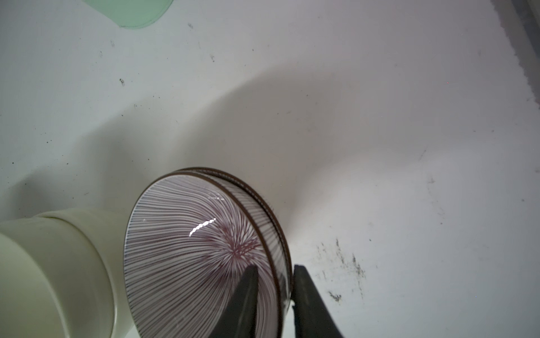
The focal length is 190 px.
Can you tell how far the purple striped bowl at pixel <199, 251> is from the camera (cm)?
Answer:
13.6 centimetres
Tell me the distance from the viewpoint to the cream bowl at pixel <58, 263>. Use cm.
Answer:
11.1 centimetres
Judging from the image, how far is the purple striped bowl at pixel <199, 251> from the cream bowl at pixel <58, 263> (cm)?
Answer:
7.8 centimetres
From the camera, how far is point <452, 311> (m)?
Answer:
0.140 metres
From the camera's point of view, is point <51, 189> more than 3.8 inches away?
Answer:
yep
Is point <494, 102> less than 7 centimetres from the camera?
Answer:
nope
